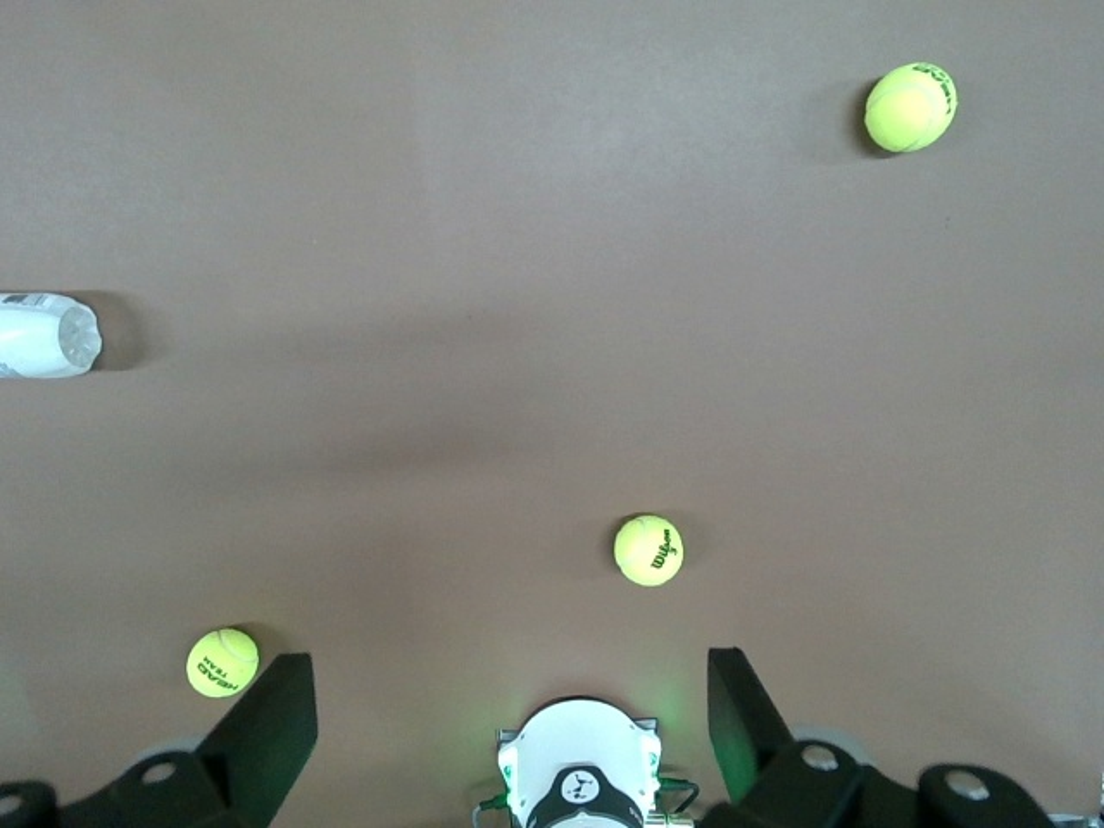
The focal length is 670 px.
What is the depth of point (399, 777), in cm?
80.1
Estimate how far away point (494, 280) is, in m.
0.622
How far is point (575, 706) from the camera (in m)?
0.750
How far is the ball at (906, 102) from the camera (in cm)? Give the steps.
True size ≈ 6.5 cm
Edges: (886, 75), (934, 138)
Size in pixels = sqrt((934 - 886)^2 + (138 - 75)^2) = 79 px
Depth = focal length * true size / size in pixels = 670 * 6.5 / 79 = 55.1 cm
